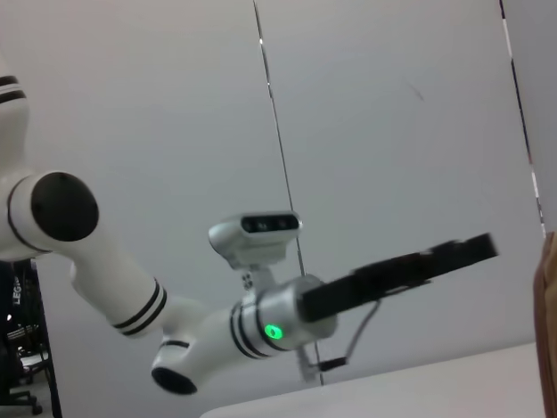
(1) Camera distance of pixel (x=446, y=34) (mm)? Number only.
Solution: 887
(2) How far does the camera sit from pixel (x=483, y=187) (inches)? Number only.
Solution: 34.5
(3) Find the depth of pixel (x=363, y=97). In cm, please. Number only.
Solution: 86.8
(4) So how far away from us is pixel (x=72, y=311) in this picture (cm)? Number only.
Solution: 81.0
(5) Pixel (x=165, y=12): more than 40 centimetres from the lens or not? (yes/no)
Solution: yes
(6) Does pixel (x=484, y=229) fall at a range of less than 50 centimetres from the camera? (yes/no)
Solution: no
